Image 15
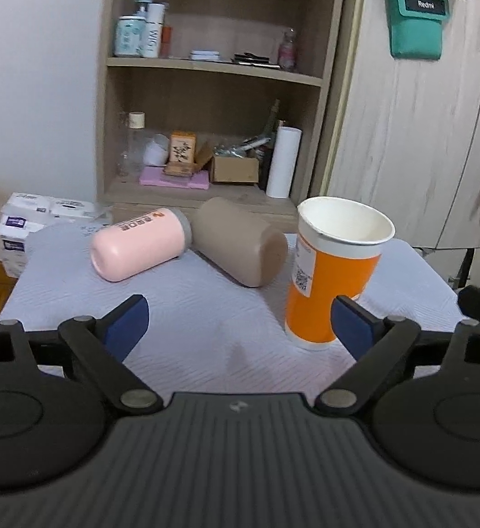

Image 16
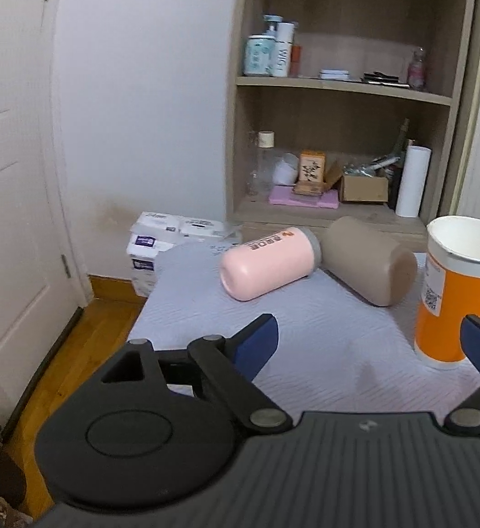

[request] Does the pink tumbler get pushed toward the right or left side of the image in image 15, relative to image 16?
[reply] Left
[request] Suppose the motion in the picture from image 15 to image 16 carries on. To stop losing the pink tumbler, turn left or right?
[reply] Right
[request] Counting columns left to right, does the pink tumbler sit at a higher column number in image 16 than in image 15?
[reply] Yes
